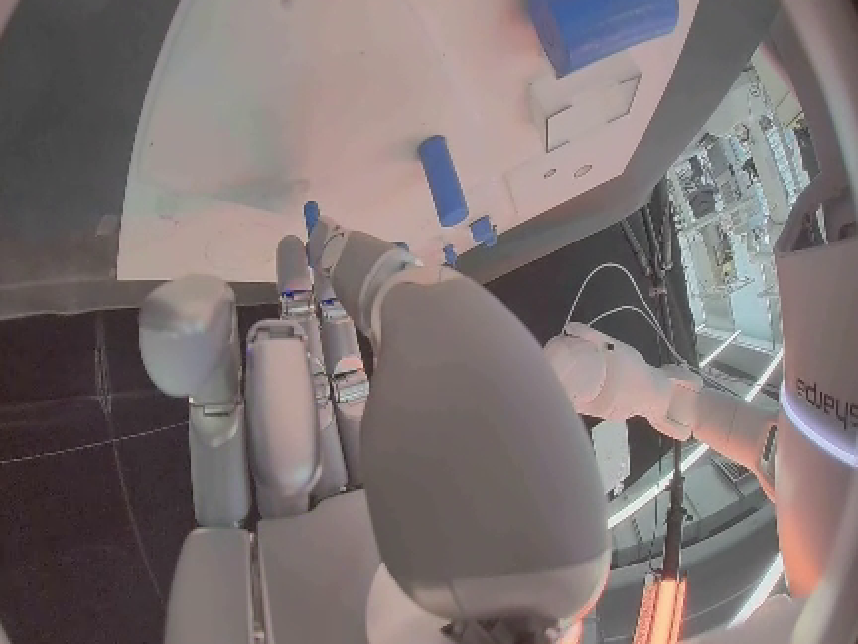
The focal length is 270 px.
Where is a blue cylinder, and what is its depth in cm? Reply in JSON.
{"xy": [443, 179], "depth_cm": 12.8}
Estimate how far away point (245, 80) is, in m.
0.076
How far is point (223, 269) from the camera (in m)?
0.190
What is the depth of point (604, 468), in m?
0.923
